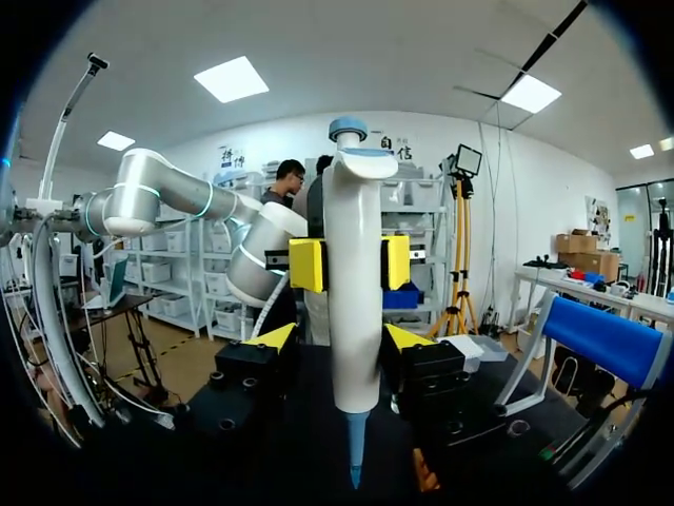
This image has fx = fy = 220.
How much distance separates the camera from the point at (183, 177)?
0.41 meters
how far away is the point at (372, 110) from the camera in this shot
2.26 meters
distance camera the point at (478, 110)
1.88 meters
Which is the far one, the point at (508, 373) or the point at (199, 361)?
the point at (199, 361)
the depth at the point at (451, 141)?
2.19 meters
